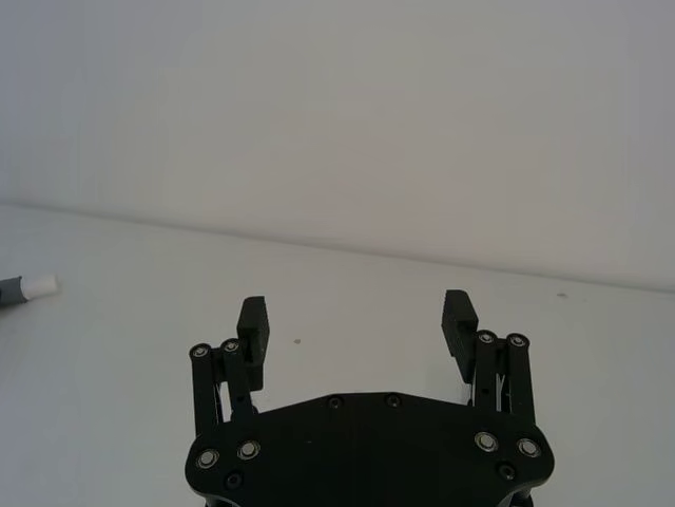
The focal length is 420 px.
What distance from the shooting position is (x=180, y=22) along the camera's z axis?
1.212ft

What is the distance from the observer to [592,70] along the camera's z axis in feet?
1.012

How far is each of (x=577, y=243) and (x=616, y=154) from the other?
3.32 inches

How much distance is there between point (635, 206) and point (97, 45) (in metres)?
0.514

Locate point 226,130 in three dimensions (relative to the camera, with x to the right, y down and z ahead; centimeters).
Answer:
(-11.3, -12.3, 41.3)

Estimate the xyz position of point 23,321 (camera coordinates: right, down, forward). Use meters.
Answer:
(-0.250, 0.054, 0.324)

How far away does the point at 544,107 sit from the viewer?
0.325 metres

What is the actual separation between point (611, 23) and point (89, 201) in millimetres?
546

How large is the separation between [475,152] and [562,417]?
215 mm

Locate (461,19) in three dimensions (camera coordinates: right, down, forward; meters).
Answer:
(0.093, -0.178, 0.314)

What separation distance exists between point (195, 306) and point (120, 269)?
105mm

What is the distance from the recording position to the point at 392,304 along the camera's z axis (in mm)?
360

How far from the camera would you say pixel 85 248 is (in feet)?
1.409

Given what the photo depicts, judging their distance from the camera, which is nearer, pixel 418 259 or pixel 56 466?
pixel 56 466

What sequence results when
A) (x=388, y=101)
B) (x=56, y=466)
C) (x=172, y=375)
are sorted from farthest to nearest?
1. (x=388, y=101)
2. (x=172, y=375)
3. (x=56, y=466)

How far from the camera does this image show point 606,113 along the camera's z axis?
1.044 feet

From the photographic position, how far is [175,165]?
0.448 metres

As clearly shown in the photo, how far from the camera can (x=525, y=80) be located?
0.321m

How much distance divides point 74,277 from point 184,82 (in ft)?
0.695

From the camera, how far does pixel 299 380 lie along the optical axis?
0.938 ft

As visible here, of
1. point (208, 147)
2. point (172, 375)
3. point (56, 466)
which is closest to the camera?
point (56, 466)

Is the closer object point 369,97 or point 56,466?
point 56,466
